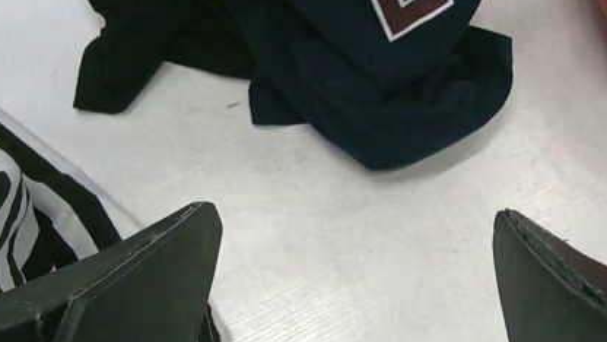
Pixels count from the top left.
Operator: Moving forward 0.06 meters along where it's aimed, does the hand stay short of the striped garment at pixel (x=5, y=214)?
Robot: Yes
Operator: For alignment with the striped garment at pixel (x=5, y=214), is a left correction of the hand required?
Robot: Yes
